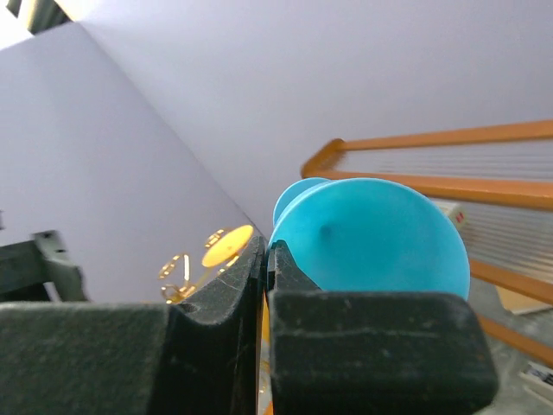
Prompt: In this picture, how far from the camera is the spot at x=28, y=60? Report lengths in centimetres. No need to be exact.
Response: 80 centimetres

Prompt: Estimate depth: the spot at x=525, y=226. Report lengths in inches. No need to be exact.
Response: 16 inches

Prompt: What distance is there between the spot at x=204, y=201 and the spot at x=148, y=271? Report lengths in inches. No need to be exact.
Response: 11 inches

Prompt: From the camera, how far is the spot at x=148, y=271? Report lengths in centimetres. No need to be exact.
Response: 88 centimetres

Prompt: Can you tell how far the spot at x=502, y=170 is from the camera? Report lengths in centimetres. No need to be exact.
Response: 31 centimetres

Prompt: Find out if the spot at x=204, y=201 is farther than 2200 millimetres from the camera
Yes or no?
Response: no

